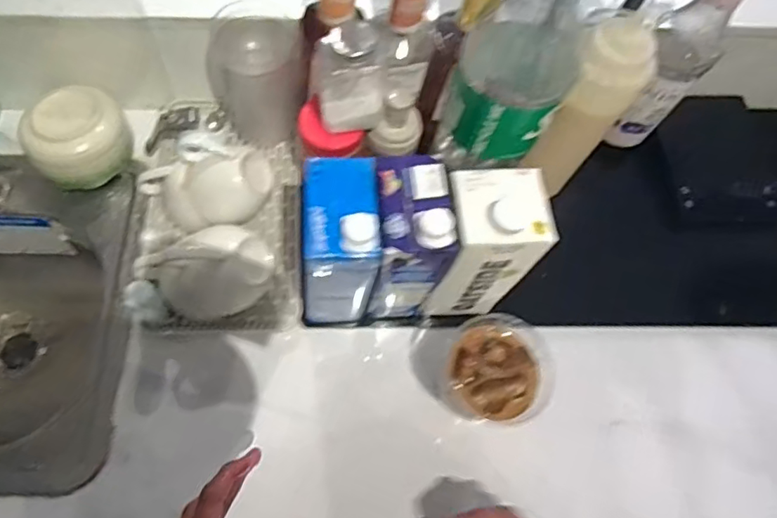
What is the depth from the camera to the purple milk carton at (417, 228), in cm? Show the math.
Opposite edges: (420, 155), (410, 318)
True size across the line of sight: about 16.3 cm
Size in pixels = sqrt((420 - 410)^2 + (318 - 155)^2) = 163 px
Focal length: about 560 px
Distance = focal length * true size / size in pixels = 560 * 16.3 / 163 = 56.0 cm
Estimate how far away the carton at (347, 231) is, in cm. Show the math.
Opposite edges: (340, 158), (342, 325)
True size across the line of sight: about 16.6 cm
Size in pixels = sqrt((342 - 340)^2 + (325 - 158)^2) = 167 px
Distance = focal length * true size / size in pixels = 560 * 16.6 / 167 = 55.7 cm
